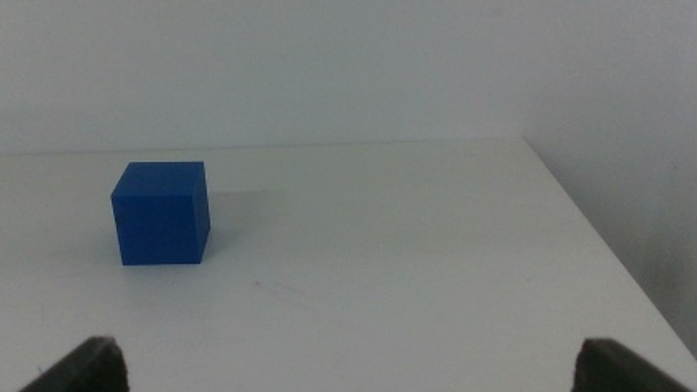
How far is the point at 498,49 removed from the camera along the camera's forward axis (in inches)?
24.76

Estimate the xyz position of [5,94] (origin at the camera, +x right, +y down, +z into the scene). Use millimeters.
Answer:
(-298, -88, 620)

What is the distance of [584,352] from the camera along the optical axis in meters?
0.116

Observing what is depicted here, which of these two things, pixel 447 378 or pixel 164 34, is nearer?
pixel 447 378

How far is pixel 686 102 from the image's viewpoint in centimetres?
65.0

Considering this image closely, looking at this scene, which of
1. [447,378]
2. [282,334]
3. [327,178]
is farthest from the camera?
[327,178]

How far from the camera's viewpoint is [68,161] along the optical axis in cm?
63.1

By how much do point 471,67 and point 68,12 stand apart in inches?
13.41

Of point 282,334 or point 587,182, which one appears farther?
point 587,182

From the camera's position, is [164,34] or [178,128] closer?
[164,34]

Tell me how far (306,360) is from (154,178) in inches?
6.62

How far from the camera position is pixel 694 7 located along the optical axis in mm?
624

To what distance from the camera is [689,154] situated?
2.131 ft

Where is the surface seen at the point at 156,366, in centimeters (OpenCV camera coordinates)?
(-10.0, 8.9, 37.5)

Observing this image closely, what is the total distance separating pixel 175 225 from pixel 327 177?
0.170 meters

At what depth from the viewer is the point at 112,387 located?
10.6 centimetres

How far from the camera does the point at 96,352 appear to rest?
104mm

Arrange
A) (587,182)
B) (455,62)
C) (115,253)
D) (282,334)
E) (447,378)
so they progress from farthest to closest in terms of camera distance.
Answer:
(587,182), (455,62), (115,253), (282,334), (447,378)

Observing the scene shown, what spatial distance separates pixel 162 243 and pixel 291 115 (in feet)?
0.720

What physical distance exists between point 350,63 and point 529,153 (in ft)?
0.562

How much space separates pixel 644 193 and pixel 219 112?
0.400 meters

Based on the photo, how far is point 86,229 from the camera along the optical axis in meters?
0.516

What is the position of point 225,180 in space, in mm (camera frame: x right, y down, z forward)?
(-100, -13, 590)
